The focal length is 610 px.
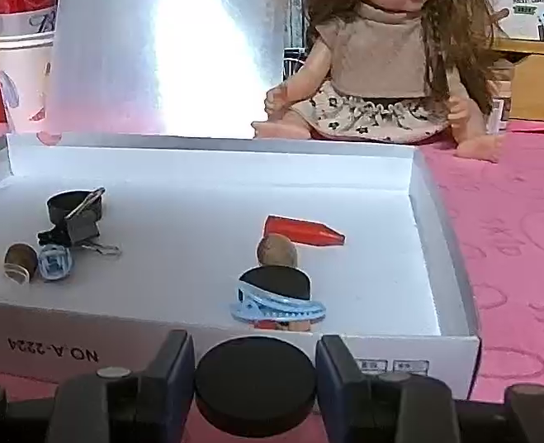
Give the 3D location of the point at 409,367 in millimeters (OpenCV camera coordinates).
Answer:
(47, 49, 201)

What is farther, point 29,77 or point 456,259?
point 29,77

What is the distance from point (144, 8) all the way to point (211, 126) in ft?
0.451

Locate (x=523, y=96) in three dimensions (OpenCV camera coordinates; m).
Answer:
(0.264, -0.129, 0.598)

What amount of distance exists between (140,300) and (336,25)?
1.168 ft

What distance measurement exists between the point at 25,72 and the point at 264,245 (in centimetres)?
37.6

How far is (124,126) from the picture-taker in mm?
563

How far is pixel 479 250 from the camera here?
13.59 inches

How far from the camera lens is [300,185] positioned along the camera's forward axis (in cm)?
41.5

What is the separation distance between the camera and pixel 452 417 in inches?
3.27

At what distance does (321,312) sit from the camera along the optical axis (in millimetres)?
265

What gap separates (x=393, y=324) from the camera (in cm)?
26.7

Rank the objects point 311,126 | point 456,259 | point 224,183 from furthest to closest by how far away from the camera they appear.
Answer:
point 311,126 > point 224,183 > point 456,259

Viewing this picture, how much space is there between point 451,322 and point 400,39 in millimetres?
349

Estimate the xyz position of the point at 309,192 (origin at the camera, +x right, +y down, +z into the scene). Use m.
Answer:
(0.025, -0.019, 0.407)

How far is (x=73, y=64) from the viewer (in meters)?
0.561

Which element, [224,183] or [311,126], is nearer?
[224,183]

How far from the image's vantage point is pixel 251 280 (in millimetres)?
286

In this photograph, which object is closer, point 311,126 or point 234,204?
point 234,204

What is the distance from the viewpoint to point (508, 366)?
0.241 metres

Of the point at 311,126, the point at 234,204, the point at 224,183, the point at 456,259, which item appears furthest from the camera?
the point at 311,126

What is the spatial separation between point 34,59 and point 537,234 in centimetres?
47.0

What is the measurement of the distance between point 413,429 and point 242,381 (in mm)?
57
